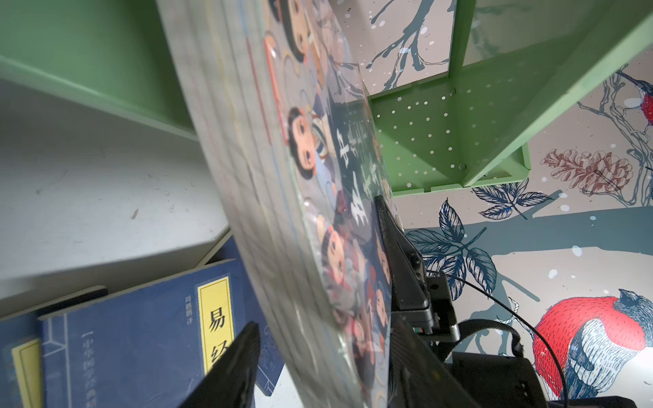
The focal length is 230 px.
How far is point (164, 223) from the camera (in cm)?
20.1
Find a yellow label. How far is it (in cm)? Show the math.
Position in the image: (214, 293)
Endpoints: (200, 327), (232, 324)
Span in the image = sqrt((232 - 200)**2 + (327 - 324)**2) = 32 px
Physical span ~ 2.9 cm
Distance = focal length * physical span / span in the image = 230 * 2.9 / 32 = 20.8 cm
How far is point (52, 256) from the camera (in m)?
0.140
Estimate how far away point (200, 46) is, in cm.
5.8
